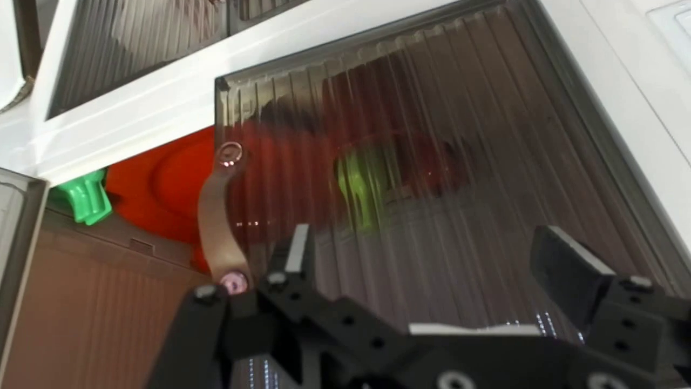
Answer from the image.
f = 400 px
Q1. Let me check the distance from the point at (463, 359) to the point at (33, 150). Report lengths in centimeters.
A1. 39.9 centimeters

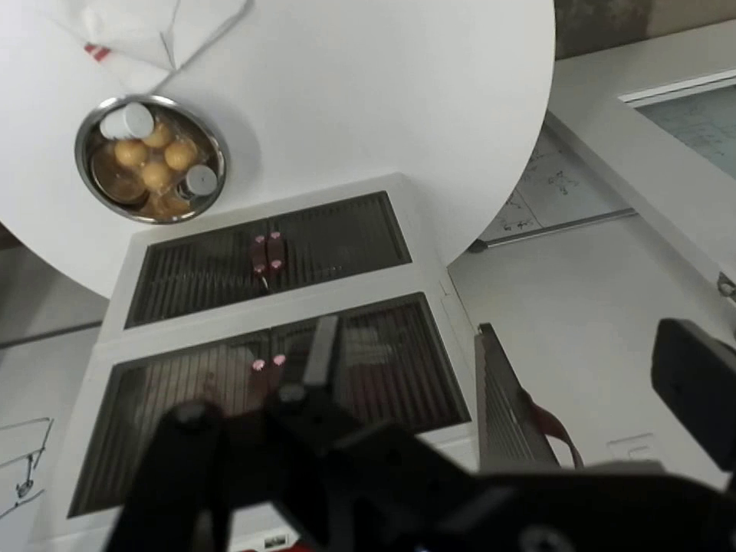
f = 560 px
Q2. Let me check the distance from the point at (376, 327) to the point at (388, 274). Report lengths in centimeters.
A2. 9.6 centimeters

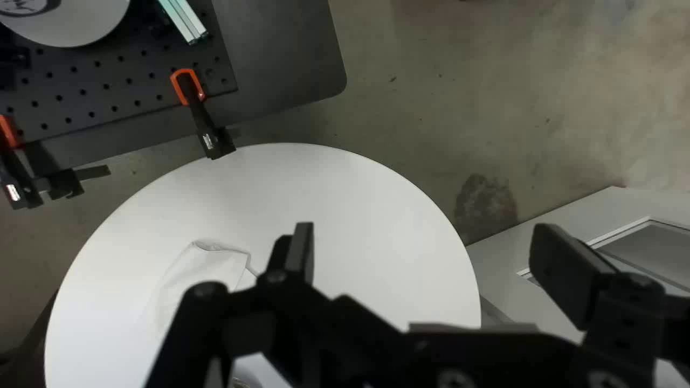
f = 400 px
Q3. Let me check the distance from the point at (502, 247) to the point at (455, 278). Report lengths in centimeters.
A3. 79.0 centimeters

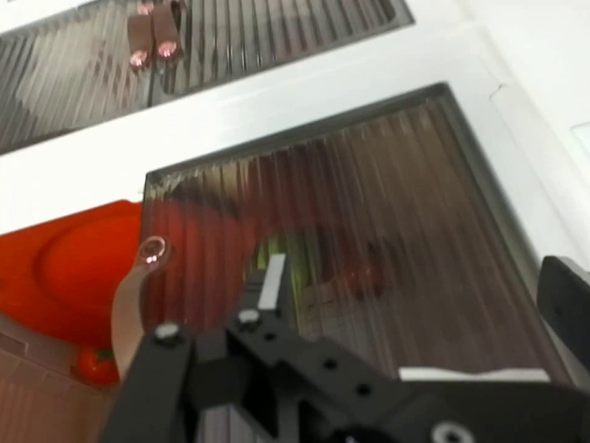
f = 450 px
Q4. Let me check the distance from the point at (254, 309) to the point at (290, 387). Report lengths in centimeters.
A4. 3.0 centimeters

